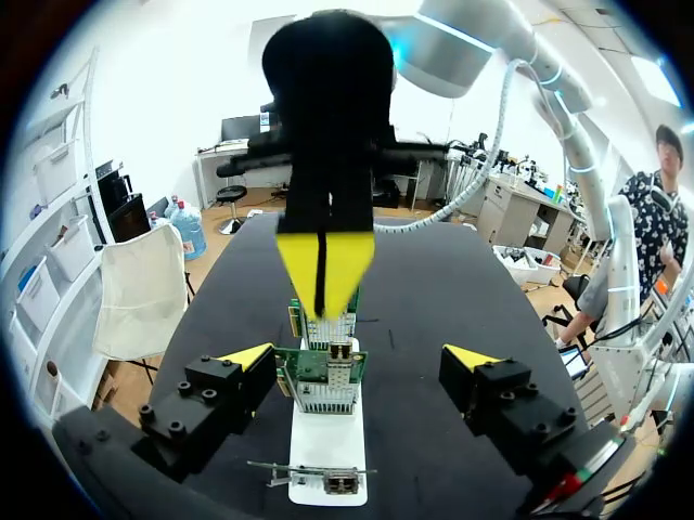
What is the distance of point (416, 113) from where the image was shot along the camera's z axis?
7.535ft

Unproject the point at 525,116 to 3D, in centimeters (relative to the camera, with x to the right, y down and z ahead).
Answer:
(231.4, -204.6, 197.9)

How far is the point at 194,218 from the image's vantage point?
1.462 meters

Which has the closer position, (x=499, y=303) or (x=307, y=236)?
(x=307, y=236)

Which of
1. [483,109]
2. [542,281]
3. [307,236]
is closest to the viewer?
[307,236]

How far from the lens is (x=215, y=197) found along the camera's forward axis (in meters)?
2.463

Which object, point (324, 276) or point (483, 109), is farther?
point (483, 109)

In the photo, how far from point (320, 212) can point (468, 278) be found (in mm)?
434

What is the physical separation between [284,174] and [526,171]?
318.1 cm

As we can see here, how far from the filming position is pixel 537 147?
212.3cm

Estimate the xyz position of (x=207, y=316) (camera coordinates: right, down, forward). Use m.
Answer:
(-0.248, 0.086, 0.312)

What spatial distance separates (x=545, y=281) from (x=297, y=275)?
7.901 ft

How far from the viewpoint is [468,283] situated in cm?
44.1

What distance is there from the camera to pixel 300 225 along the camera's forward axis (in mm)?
107

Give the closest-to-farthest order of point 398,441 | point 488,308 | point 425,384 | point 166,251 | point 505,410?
1. point 505,410
2. point 398,441
3. point 425,384
4. point 488,308
5. point 166,251

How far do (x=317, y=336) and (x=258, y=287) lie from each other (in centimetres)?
19.8

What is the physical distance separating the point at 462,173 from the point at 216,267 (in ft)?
8.163

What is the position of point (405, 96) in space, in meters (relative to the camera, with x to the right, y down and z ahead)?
(0.580, -2.042, 2.178)

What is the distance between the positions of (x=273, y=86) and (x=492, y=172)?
2.203m

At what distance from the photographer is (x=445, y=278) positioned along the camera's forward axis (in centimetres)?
44.6

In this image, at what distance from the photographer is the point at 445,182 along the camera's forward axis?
246.2 centimetres

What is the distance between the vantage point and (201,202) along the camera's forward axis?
2.262 m

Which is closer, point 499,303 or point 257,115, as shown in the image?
point 499,303
